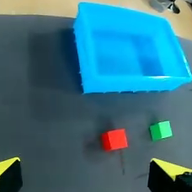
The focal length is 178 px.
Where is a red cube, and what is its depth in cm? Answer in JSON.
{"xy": [114, 140], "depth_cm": 26.7}
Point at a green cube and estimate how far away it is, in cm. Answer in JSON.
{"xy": [161, 130], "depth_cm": 29.8}
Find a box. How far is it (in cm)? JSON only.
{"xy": [132, 79], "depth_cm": 26.9}
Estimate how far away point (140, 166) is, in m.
0.29
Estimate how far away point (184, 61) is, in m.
0.33
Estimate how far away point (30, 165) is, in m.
0.24
